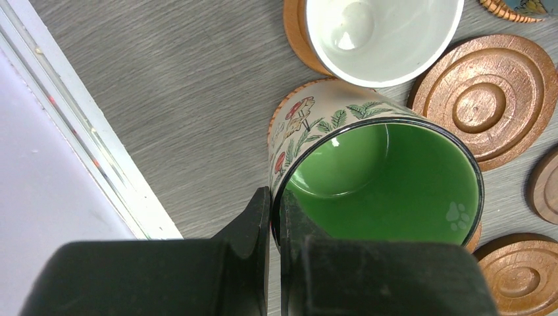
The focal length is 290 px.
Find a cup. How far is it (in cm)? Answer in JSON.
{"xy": [378, 39], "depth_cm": 18.8}
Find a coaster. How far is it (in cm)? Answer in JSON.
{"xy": [485, 92], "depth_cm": 22.1}
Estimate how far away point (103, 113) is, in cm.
24.3
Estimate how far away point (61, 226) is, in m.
0.261
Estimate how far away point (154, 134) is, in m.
0.248
